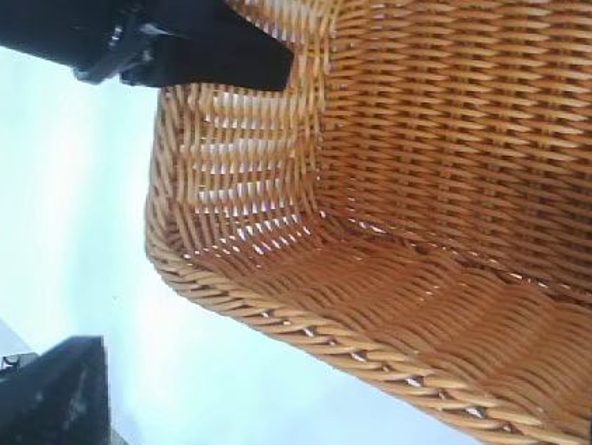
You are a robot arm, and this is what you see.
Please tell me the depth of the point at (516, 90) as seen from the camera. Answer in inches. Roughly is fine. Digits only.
11
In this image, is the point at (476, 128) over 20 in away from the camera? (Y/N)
N
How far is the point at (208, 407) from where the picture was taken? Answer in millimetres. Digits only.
434
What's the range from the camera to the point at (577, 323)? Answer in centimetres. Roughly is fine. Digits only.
26
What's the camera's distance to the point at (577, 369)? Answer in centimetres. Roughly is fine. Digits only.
23
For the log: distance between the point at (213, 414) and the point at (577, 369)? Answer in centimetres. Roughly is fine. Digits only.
25
